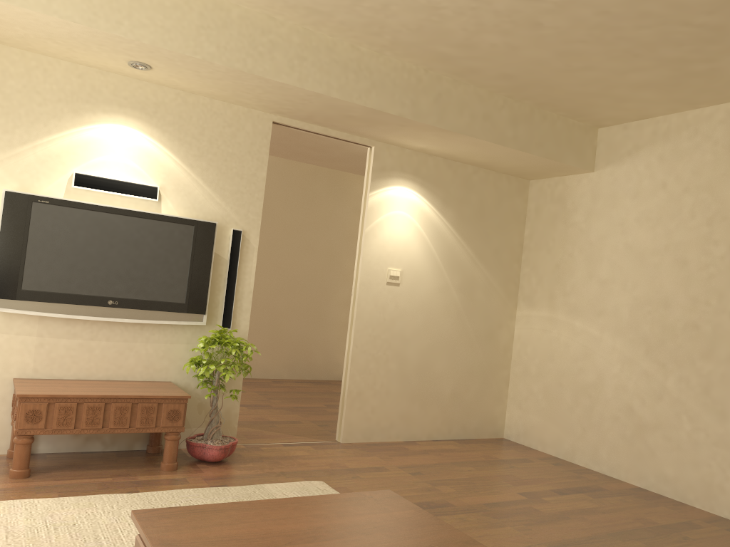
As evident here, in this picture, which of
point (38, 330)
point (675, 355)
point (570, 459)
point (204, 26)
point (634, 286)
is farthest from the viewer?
point (570, 459)

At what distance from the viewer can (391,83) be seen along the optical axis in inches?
180

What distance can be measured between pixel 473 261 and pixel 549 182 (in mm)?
1098

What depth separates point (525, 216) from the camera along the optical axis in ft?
20.9

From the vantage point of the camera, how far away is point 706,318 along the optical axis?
4.68 meters

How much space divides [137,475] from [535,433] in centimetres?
365

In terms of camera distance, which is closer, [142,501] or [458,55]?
[142,501]

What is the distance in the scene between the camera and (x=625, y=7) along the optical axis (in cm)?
346

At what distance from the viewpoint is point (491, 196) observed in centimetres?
613

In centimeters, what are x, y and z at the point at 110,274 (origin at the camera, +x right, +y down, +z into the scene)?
(-172, 1, 426)

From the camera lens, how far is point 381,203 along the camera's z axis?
18.0 feet

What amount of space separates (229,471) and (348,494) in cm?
197

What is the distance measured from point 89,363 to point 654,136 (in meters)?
4.71

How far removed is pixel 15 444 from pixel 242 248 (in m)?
1.99

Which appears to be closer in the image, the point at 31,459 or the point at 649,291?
the point at 31,459

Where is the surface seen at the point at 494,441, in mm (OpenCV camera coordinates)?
(1250, 1622, 6107)

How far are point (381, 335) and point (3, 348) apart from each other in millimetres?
2876

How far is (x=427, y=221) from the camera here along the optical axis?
575 cm

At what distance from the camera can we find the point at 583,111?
529 cm

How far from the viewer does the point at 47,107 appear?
13.6 ft

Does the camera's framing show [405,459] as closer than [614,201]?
Yes

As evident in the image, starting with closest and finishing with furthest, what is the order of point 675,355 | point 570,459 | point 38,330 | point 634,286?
point 38,330 → point 675,355 → point 634,286 → point 570,459

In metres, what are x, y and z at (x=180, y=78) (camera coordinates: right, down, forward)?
(-1.25, -1.32, 4.29)
